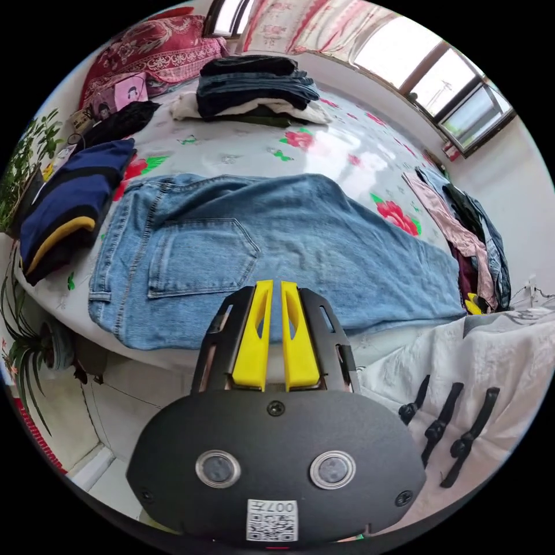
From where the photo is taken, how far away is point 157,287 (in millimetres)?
177

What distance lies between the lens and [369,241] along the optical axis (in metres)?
0.338

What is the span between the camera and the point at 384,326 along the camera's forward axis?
0.968 ft

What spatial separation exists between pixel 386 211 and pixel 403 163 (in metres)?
0.719

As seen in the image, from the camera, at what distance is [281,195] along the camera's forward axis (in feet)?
0.951

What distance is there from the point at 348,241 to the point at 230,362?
32.6 centimetres

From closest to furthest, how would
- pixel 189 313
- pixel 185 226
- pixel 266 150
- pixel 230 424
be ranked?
pixel 230 424, pixel 189 313, pixel 185 226, pixel 266 150

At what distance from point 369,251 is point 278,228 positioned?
0.692 feet

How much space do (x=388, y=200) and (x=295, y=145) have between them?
1.214 ft

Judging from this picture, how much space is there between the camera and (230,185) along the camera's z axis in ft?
0.825

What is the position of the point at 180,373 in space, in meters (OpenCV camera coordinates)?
(-0.173, 0.158, 0.222)

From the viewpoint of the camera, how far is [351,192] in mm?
406

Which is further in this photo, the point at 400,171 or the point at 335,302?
the point at 400,171

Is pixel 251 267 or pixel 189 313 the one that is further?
pixel 251 267

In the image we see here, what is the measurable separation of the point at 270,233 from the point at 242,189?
9.7cm

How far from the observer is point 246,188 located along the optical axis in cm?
26.1

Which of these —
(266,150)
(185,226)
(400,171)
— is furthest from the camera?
(400,171)

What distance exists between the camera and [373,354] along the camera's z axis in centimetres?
29.1

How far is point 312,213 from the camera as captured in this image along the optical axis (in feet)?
1.013

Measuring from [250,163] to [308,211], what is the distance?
21.0cm

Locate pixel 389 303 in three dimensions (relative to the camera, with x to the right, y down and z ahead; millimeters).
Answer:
(240, 48, 312)

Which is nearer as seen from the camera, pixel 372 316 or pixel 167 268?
pixel 167 268

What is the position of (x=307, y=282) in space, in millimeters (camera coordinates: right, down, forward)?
(44, 1, 270)
